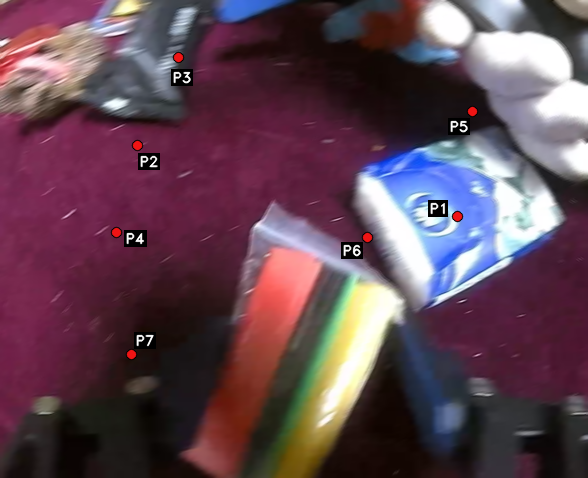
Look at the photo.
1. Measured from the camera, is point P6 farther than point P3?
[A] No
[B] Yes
[A] No
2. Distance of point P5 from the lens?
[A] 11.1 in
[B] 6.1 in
[B] 6.1 in
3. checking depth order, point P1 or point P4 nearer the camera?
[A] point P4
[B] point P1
[B] point P1
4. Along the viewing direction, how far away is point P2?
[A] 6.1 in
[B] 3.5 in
[A] 6.1 in
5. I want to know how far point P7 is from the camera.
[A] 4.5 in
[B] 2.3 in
[A] 4.5 in
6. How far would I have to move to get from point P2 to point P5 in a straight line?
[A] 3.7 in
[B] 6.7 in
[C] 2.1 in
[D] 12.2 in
[B] 6.7 in
